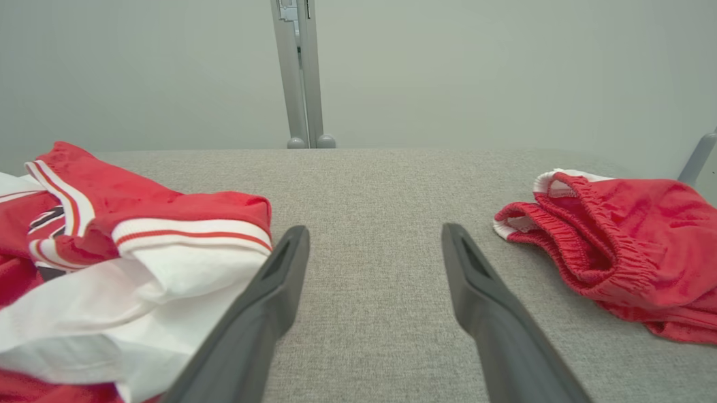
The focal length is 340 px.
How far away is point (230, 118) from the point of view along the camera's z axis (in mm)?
650

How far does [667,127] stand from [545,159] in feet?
1.913

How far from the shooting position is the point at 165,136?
664mm

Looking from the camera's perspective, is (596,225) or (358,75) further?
(358,75)

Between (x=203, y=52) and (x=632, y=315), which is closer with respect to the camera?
(x=632, y=315)

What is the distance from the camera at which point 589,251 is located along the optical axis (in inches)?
7.93

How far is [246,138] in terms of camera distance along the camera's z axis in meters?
0.675

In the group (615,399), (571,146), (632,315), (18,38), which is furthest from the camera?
(571,146)

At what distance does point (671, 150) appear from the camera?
73.9 centimetres

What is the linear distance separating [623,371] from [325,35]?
1.936 ft

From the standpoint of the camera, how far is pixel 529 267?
0.227 meters

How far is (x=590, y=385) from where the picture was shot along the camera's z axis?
0.163 metres

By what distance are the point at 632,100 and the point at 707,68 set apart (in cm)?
15.2

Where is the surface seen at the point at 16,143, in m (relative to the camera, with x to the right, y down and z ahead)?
(-0.699, -0.120, 0.663)

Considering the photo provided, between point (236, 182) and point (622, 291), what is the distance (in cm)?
30.0

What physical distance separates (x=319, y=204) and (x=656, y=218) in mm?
249

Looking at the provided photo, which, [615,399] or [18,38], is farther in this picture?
[18,38]

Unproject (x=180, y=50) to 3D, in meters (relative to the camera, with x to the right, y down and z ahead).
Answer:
(-0.305, -0.259, 0.576)

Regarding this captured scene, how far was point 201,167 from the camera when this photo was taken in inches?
13.61

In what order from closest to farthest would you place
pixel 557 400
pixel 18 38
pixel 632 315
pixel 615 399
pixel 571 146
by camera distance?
pixel 557 400
pixel 615 399
pixel 632 315
pixel 18 38
pixel 571 146

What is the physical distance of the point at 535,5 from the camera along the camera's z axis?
0.561 m

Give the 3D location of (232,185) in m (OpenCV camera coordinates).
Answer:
(-0.117, -0.014, 0.312)

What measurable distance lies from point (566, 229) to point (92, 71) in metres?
0.760
